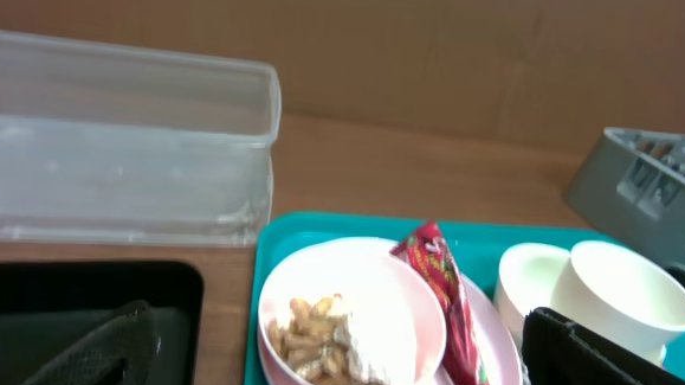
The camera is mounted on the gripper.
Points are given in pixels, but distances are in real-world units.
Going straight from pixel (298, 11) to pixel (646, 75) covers 57 cm.
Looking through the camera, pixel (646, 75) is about 61 cm away.
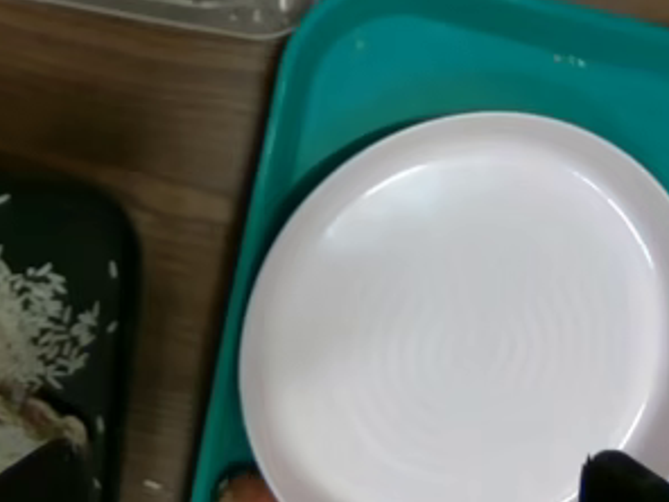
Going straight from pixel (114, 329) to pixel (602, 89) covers 21 cm.
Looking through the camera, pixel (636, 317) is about 30 cm away.
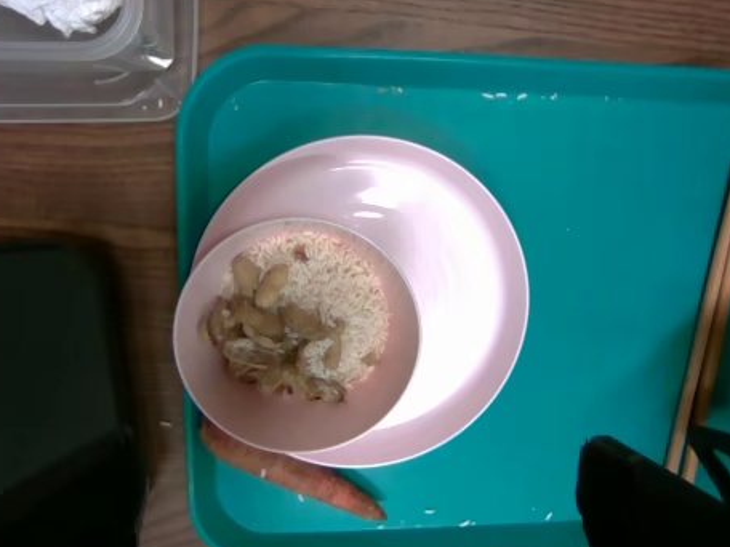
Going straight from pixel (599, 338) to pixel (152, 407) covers 27 cm.
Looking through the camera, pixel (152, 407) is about 31 cm away.
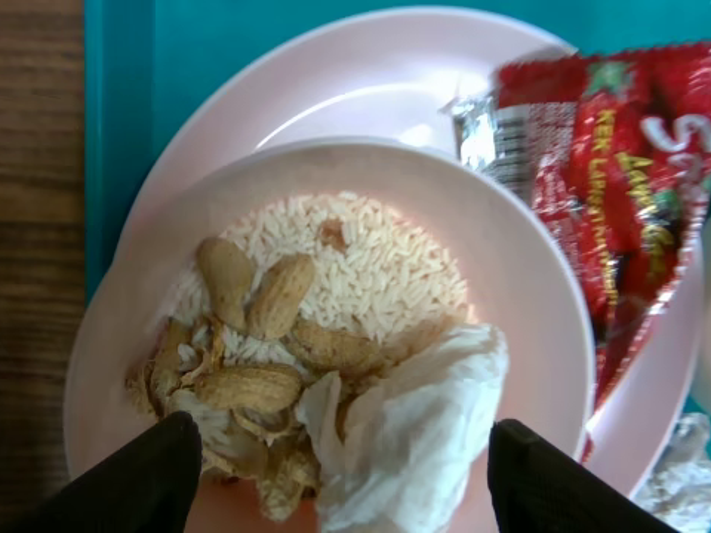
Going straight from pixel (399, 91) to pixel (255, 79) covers 5 cm.
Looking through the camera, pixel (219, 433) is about 12 cm away.
